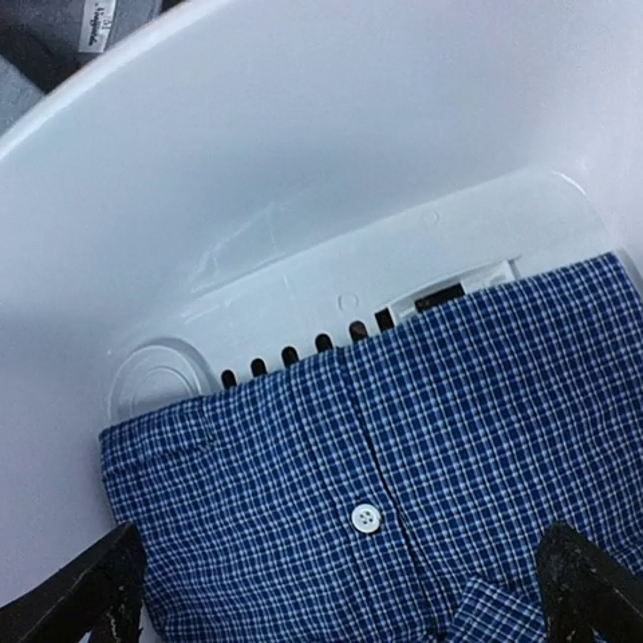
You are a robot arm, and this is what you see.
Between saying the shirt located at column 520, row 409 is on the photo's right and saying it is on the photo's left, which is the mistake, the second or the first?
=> the second
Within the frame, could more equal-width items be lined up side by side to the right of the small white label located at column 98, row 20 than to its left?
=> yes
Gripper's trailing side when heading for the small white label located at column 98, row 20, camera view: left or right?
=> right
